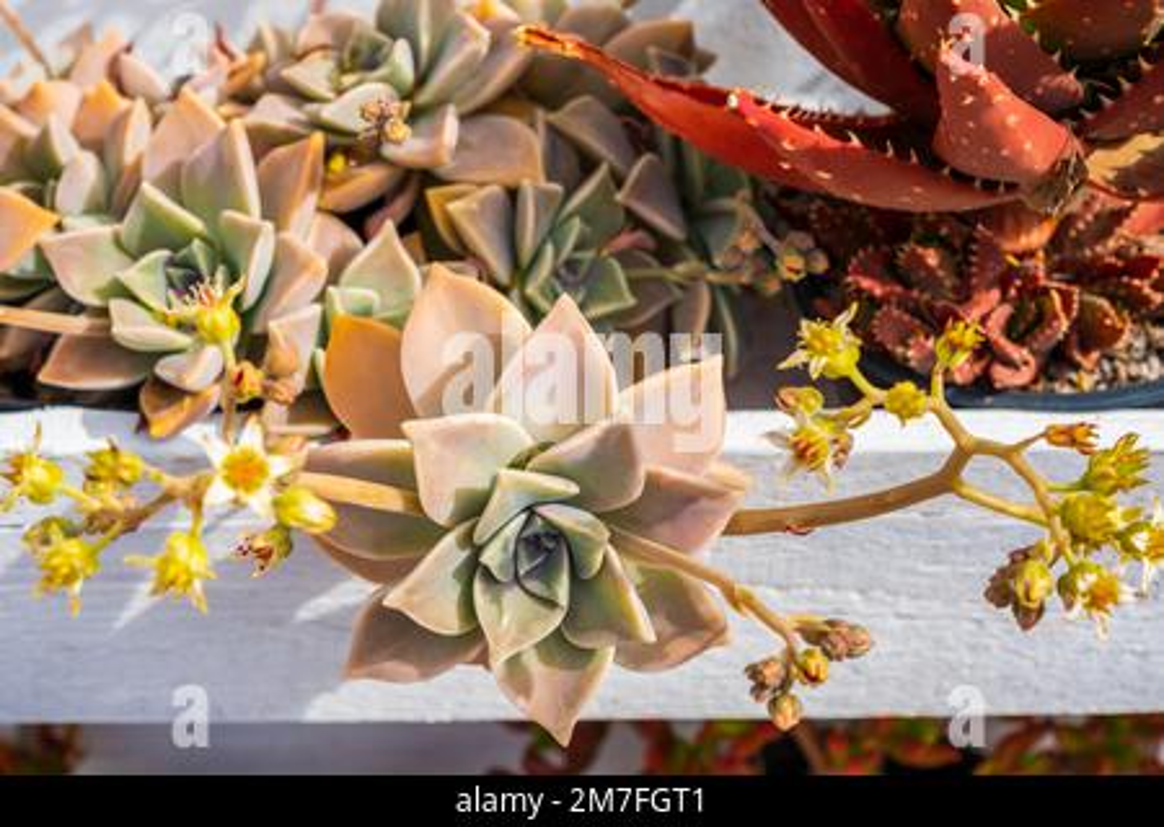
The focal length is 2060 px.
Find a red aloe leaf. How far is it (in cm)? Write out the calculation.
Pixel: (772, 140)
Endpoints: (523, 37), (1010, 197)
Size in the image = √((1010 - 523)² + (197 - 37)²) = 513 px
Physical size ≈ 13.2 cm
Distance = focal length × physical size / size in the image = 2060 × 13.2 / 513 = 53.0 cm
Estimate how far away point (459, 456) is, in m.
0.456
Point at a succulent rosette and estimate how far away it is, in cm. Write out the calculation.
Pixel: (521, 500)
Endpoints: (366, 319), (666, 665)
Size in the image = √((666 - 366)² + (665 - 319)²) = 458 px
Physical size ≈ 10.5 cm
Distance = focal length × physical size / size in the image = 2060 × 10.5 / 458 = 47.2 cm
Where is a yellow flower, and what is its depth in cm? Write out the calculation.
Pixel: (244, 471)
Endpoints: (247, 422), (252, 510)
Size in the image = √((252 - 247)² + (510 - 422)²) = 88 px
Physical size ≈ 1.8 cm
Distance = focal length × physical size / size in the image = 2060 × 1.8 / 88 = 42.1 cm
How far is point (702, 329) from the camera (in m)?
0.597
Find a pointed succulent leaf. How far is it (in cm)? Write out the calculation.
Pixel: (456, 342)
Endpoints: (428, 414), (479, 282)
Size in the image = √((479 - 428)² + (414 - 282)²) = 142 px
Physical size ≈ 3.3 cm
Distance = focal length × physical size / size in the image = 2060 × 3.3 / 142 = 47.9 cm
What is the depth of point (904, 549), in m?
0.541
